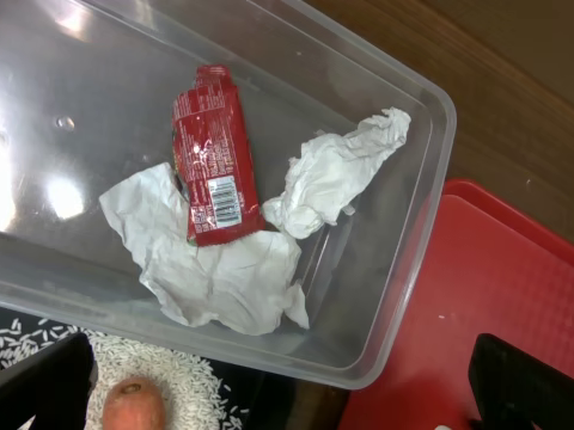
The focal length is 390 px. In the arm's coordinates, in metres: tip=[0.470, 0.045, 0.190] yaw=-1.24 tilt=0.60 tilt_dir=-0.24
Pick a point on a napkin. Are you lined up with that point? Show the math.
Napkin: at (225, 275)
Where the gripper would land if it went straight down: (196, 277)
Gap right in the picture ≈ 0.021 m
Gap up in the picture ≈ 0.000 m
Picture right, in the arm's axes = (cos(yaw), sin(yaw)) = (cos(-1.24), sin(-1.24)) = (0.325, -0.946)
Picture up, in the arm's axes = (-sin(yaw), cos(yaw)) = (0.946, 0.325)
Move = gap right × picture right + gap up × picture up = 0.021 × (0.325, -0.946) + 0.000 × (0.946, 0.325) = (0.007, -0.020) m
Goal = tip + move = (0.470, 0.045) + (0.007, -0.020) = (0.477, 0.025) m
Distance to move = √(0.007² + (-0.020)²) = 0.021 m
Lined up (within 0.02 m)? 0.021 ≥ 0.02, so no
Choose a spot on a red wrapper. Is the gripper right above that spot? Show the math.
Red wrapper: at (215, 155)
Where the gripper would land if it went straight down: (196, 277)
Gap right in the picture ≈ 0.012 m
Gap up in the picture ≈ 0.077 m
Picture right, in the arm's axes = (cos(yaw), sin(yaw)) = (cos(-1.24), sin(-1.24)) = (0.325, -0.946)
Picture up, in the arm's axes = (-sin(yaw), cos(yaw)) = (0.946, 0.325)
Move = gap right × picture right + gap up × picture up = 0.012 × (0.325, -0.946) + 0.077 × (0.946, 0.325) = (0.077, 0.014) m
Goal = tip + move = (0.470, 0.045) + (0.077, 0.014) = (0.547, 0.059) m
Distance to move = √(0.077² + 0.014²) = 0.078 m
Lined up (within 0.02 m)? 0.078 ≥ 0.02, so no
